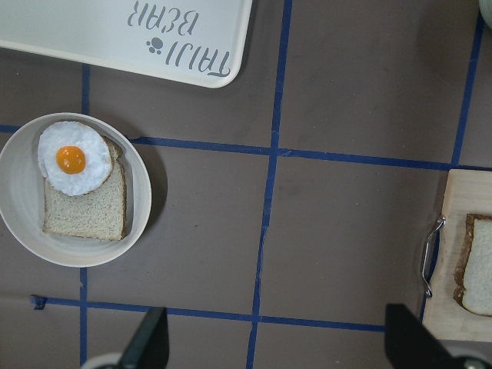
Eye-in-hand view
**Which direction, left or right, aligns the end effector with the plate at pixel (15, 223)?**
left

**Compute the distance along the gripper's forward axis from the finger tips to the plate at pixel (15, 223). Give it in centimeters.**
30.2

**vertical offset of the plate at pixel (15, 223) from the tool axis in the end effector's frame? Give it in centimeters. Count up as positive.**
-2.6

